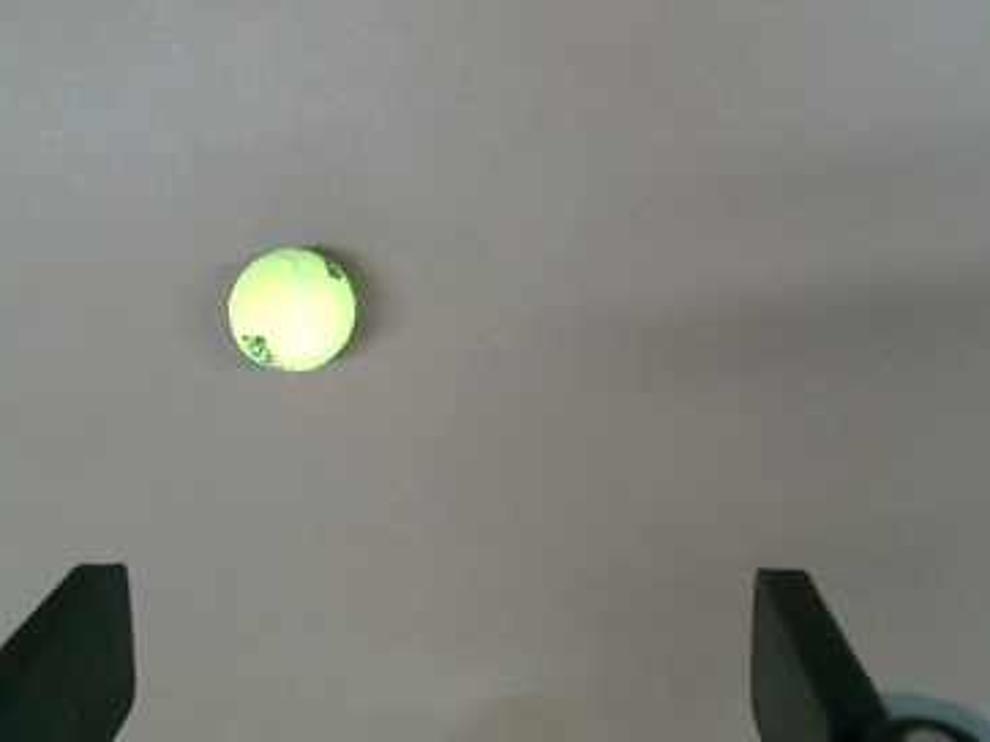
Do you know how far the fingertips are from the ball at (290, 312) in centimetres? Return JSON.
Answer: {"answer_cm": 42.5}
